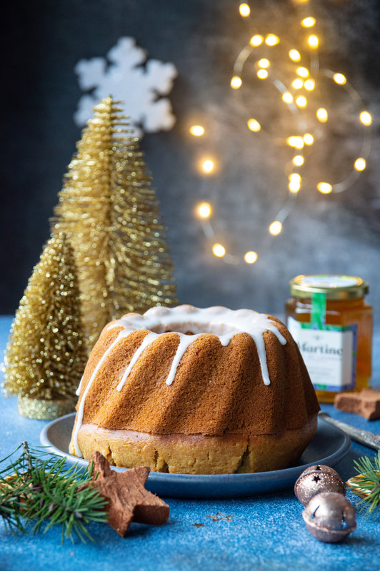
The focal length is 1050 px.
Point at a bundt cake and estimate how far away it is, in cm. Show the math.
Position in the image: (196, 393)
Edges: (78, 393), (313, 393)
Size in pixels = 313 − 78 = 235 px
True size ≈ 16.1 cm
Depth = focal length × true size ÷ size in pixels = 1050 × 16.1 ÷ 235 = 71.9 cm
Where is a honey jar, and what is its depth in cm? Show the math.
Position in the image: (332, 331)
Edges: (321, 274), (343, 391)
Size in pixels = √((343 − 321)² + (391 − 274)²) = 119 px
True size ≈ 10.4 cm
Depth = focal length × true size ÷ size in pixels = 1050 × 10.4 ÷ 119 = 91.8 cm
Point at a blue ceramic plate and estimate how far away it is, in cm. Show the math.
Position in the image: (216, 483)
Edges: (42, 445), (340, 460)
Size in pixels = √((340 − 42)² + (460 − 445)²) = 298 px
True size ≈ 19.5 cm
Depth = focal length × true size ÷ size in pixels = 1050 × 19.5 ÷ 298 = 68.7 cm
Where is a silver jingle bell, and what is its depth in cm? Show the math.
Position in the image: (329, 517)
Edges: (308, 503), (353, 530)
Size in pixels = √((353 − 308)² + (530 − 503)²) = 52 px
True size ≈ 3.2 cm
Depth = focal length × true size ÷ size in pixels = 1050 × 3.2 ÷ 52 = 64.6 cm
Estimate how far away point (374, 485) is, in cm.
68.5
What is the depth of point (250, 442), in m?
0.705
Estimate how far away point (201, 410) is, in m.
0.707
